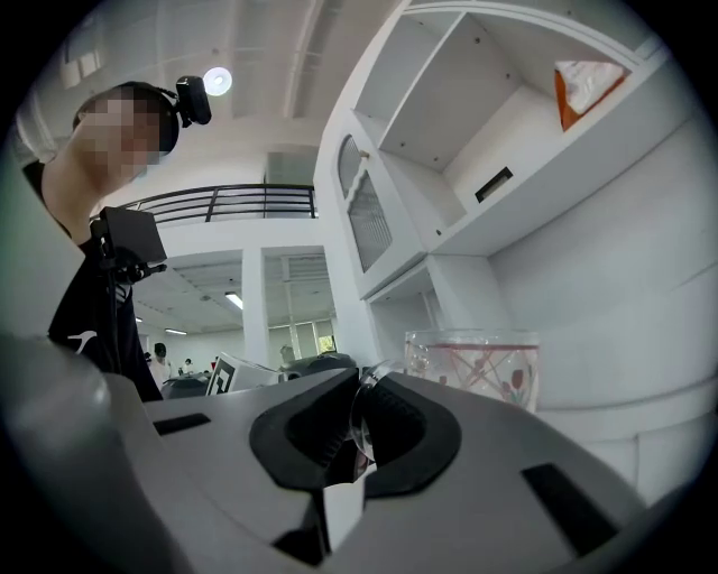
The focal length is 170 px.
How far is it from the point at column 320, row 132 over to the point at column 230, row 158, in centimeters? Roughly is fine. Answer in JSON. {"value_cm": 191}
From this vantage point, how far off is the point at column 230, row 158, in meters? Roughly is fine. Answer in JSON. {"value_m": 2.36}
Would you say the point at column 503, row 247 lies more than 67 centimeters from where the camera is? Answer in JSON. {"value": false}
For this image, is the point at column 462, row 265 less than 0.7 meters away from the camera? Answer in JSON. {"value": true}
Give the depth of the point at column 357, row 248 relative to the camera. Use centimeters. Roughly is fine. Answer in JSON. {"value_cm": 53}
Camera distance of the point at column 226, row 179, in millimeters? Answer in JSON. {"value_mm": 2228}
